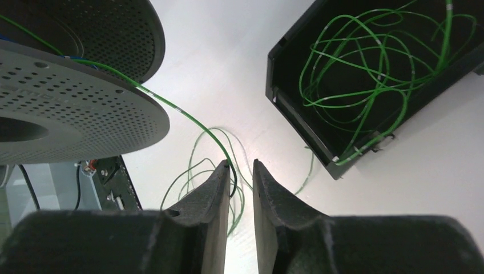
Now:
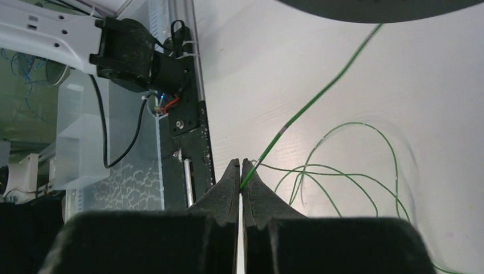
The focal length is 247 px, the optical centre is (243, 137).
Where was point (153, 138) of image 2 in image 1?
[92, 194]
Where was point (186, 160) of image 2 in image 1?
[117, 198]
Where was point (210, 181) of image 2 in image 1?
[137, 205]
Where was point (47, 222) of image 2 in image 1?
out of view
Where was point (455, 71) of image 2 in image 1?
[233, 66]
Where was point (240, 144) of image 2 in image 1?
[146, 167]
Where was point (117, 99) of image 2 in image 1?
[60, 177]
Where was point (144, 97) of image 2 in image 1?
[76, 164]
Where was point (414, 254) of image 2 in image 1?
on the gripper
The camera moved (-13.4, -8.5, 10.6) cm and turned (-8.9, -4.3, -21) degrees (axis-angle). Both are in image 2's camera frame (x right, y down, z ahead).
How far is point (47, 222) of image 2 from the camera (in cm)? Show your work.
In image 1: out of view, so can't triangulate
Depth by eye ≈ 85.0 cm
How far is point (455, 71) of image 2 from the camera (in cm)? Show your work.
In image 1: (233, 66)
Lens distortion: small
With the camera's turn undone = (233, 66) rotated by (8.9, 4.3, 21) degrees = (286, 27)
Parallax in x = 286 − 455 = -169 px
Pixels from centre = 286 − 243 = 43 px
Depth = (focal length × move right − pixels from centre × move ahead) / parallax = (247 × (-13.4) − 43 × 10.6) / (-169) = (-3309.8 − 455.8) / (-169) = -3765.6 / (-169) = 22.3 cm
